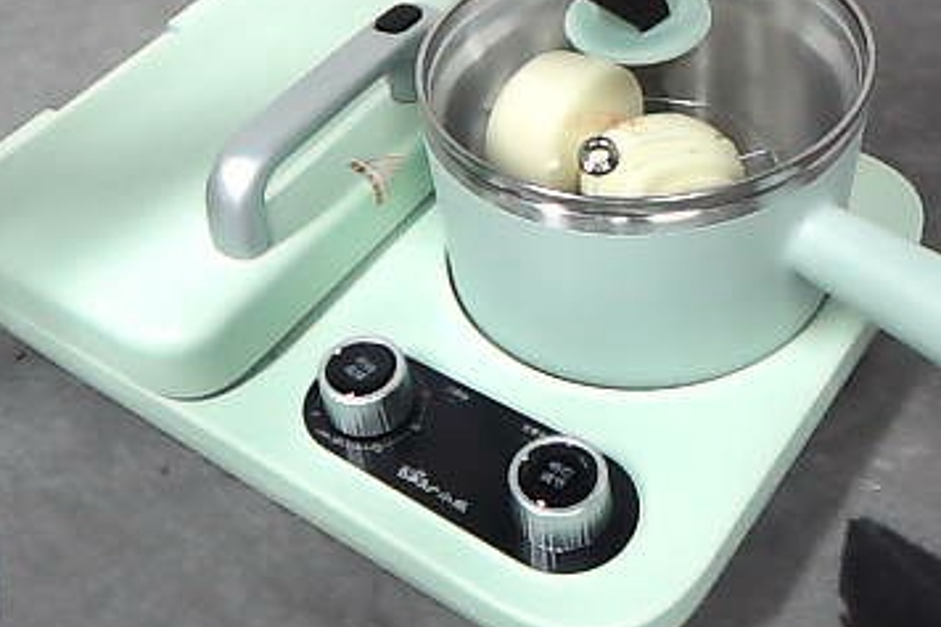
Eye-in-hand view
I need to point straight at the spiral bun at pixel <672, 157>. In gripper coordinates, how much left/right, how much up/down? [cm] right 8.8 centimeters; down 3.7 centimeters
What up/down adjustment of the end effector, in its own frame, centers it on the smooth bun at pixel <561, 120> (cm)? down 3.3 centimeters
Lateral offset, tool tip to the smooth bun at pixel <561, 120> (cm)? right 5.4 centimeters
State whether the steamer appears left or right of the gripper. right
